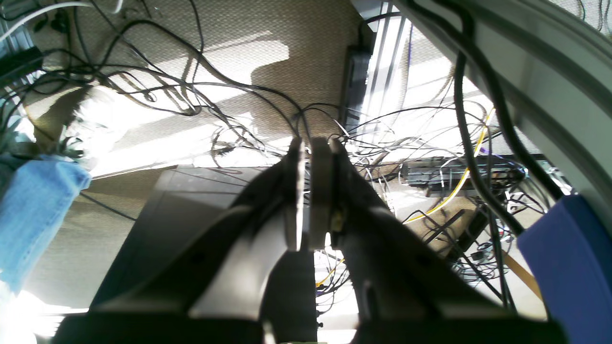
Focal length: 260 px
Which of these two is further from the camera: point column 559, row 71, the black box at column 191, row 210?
the black box at column 191, row 210

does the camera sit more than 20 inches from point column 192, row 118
yes

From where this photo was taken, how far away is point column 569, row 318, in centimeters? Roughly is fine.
12 centimeters

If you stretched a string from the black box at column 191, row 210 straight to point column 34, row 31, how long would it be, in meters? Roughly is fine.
0.52 meters

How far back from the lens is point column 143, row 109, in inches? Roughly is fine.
27 inches

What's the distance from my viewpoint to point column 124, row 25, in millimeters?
548 millimeters

